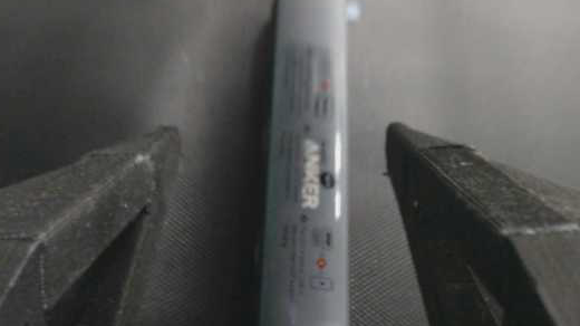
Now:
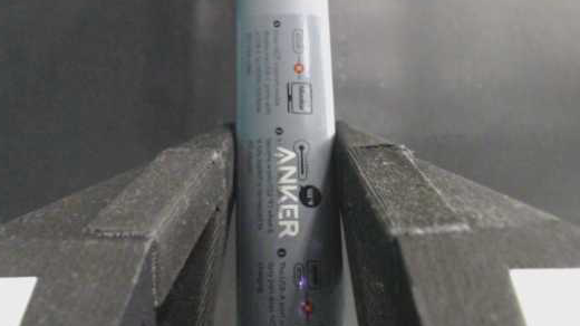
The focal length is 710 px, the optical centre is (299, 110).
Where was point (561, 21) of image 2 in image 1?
out of view
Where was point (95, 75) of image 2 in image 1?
[91, 60]
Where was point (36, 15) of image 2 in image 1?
out of view
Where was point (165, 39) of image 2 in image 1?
[173, 28]
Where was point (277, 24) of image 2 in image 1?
moved
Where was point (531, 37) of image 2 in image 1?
[567, 51]
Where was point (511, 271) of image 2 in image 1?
on the gripper
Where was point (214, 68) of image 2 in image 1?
[227, 61]
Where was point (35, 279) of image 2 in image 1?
out of view
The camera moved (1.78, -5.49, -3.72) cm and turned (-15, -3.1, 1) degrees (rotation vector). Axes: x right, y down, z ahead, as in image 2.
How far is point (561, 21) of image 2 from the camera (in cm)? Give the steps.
Match in image 1: out of view, so can't triangulate
Depth by eye ≈ 25.8 cm
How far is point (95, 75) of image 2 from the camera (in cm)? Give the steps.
Match in image 1: (91, 60)
Lens distortion: small
Without the rotation = (91, 60) rotated by (15, 3.1, -1) degrees = (120, -129)
Parallax in y = -129 - 75 = -204 px
Pixels from centre = -129 - 110 = -239 px
Depth = (focal length * move down - pixels from centre * move ahead) / parallax = (710 * (-5.49) - (-239) * (-3.72)) / (-204) = (-3897.9 - 889.08) / (-204) = -4786.98 / (-204) = 23.5 cm
